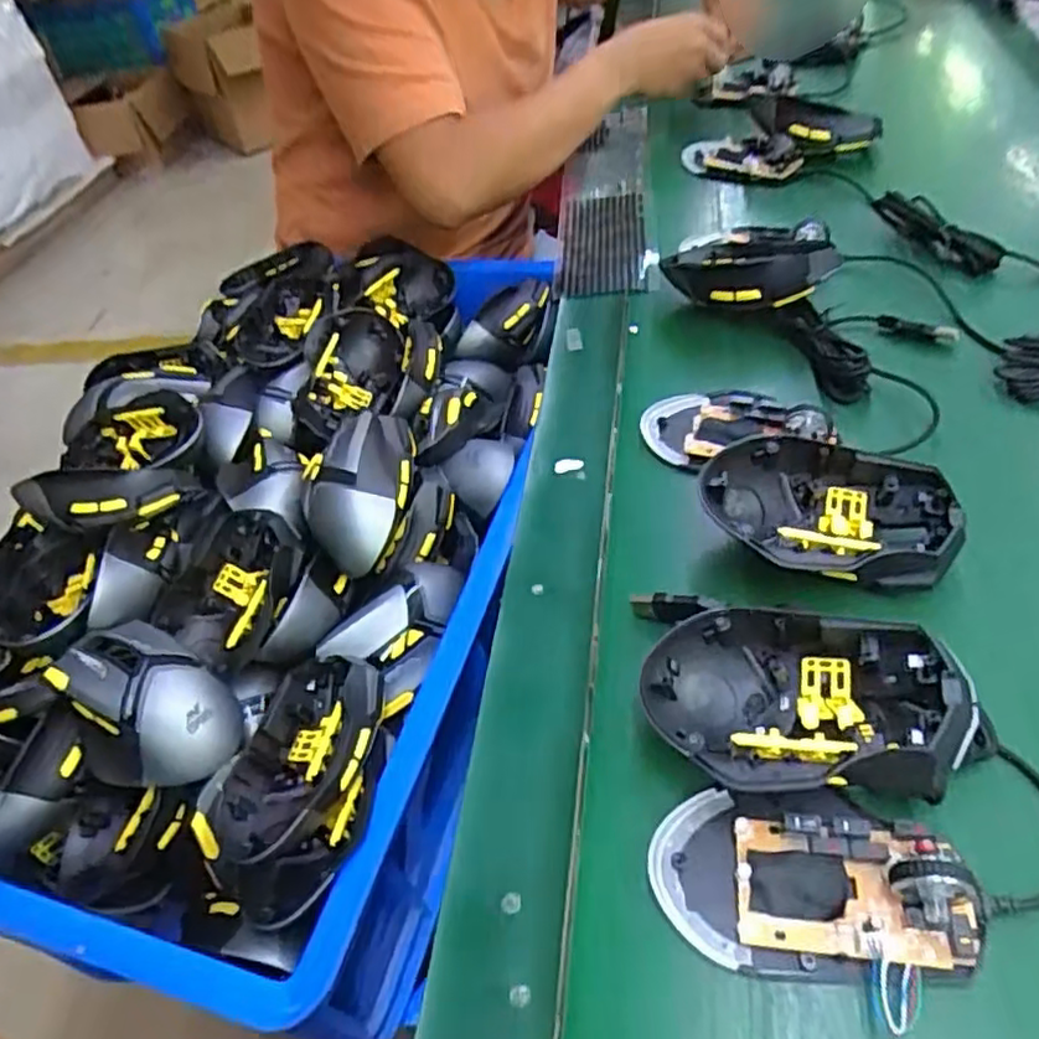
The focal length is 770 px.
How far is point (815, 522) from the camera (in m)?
0.359
